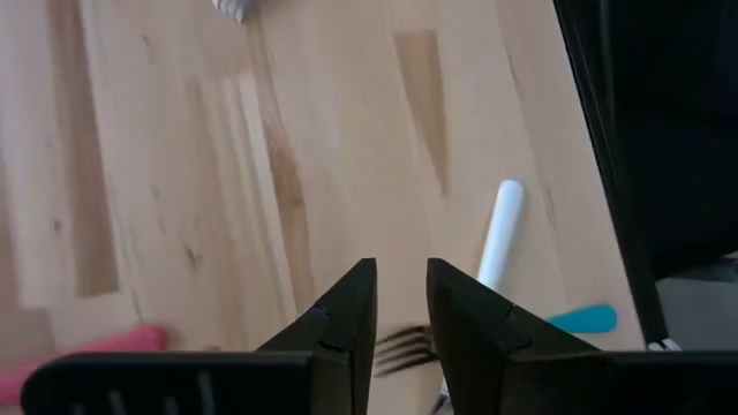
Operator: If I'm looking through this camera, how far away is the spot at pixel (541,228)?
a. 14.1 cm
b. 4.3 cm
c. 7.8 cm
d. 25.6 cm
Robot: d. 25.6 cm
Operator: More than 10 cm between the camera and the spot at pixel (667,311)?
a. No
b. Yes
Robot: b. Yes
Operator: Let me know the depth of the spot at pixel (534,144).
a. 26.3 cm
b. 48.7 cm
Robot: a. 26.3 cm
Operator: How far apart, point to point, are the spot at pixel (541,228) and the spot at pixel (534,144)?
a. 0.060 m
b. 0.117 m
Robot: a. 0.060 m
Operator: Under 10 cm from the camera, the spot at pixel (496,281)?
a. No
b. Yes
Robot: a. No
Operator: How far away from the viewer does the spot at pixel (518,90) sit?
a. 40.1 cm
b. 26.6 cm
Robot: b. 26.6 cm
